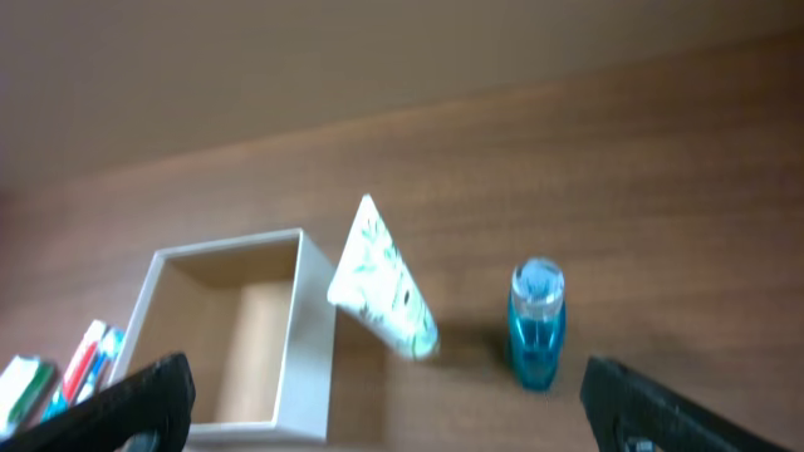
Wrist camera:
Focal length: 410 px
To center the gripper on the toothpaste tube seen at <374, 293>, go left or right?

Left.

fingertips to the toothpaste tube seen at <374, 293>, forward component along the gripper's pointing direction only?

16.7cm.

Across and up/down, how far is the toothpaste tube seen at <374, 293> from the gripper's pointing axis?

1.7cm left; 9.1cm down.

